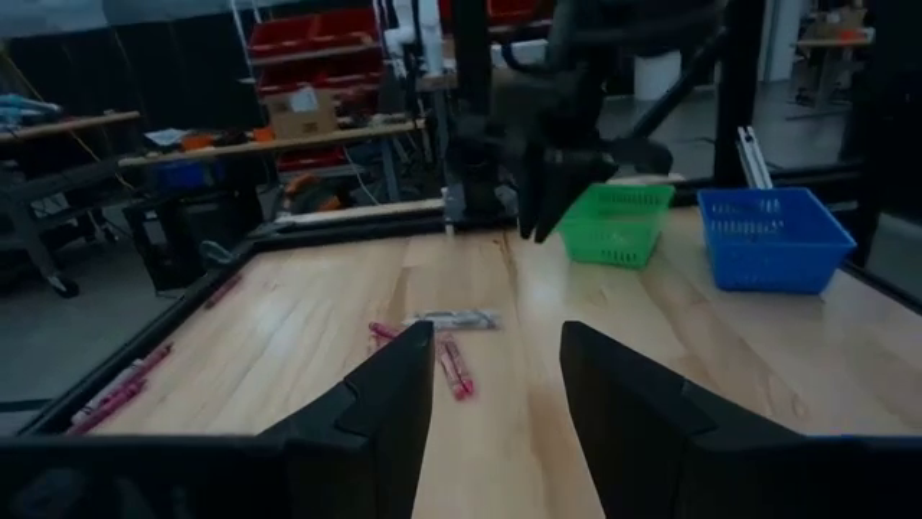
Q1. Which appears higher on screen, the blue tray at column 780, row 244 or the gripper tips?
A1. the blue tray at column 780, row 244

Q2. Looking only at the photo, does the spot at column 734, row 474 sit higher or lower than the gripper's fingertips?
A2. lower

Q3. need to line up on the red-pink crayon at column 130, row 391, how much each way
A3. 0.312 m to the left / 0.195 m down

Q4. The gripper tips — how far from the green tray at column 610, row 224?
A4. 0.442 m

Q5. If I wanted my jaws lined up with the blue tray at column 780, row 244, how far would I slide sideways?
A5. 0.277 m to the right

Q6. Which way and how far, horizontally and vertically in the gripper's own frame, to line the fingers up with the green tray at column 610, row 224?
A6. 0.151 m to the right / 0.080 m down

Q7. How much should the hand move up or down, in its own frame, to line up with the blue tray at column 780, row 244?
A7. 0.072 m down

